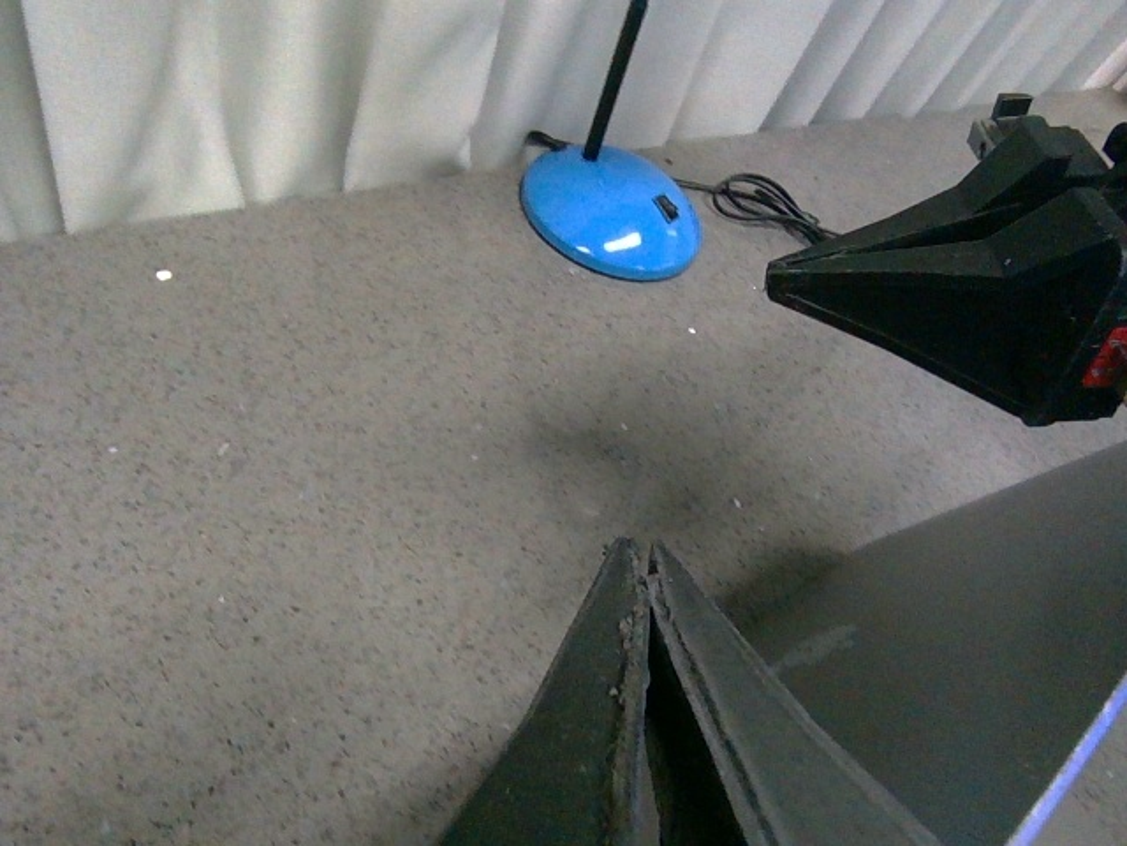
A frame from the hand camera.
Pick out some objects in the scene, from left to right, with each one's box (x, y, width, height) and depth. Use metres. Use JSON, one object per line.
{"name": "white curtain", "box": [0, 0, 1127, 240], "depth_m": 0.338}
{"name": "blue lamp", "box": [521, 0, 180, 282], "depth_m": 0.490}

